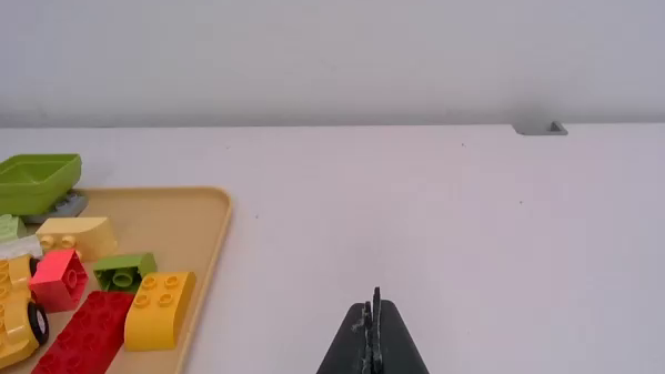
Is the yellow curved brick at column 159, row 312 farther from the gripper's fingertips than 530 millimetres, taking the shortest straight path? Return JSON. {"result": false}
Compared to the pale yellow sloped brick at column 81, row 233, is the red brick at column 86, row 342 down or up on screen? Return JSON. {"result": "down"}
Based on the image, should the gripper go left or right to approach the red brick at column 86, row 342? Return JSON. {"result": "left"}
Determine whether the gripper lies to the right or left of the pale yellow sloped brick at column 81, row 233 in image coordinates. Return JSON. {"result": "right"}
